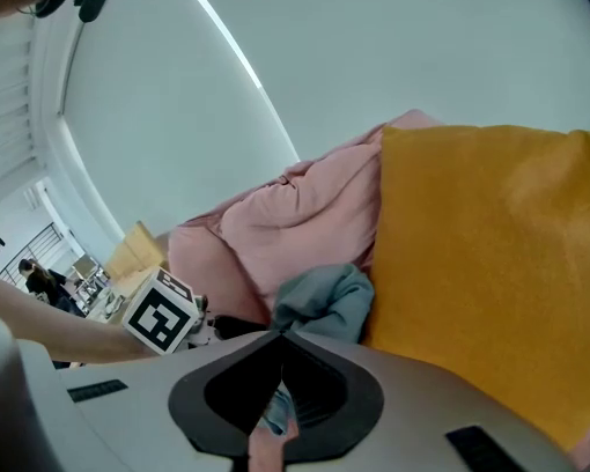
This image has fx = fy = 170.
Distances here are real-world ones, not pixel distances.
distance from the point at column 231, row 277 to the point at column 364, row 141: 41 cm.
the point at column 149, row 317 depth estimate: 14 cm.
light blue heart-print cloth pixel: Can't see any light blue heart-print cloth.
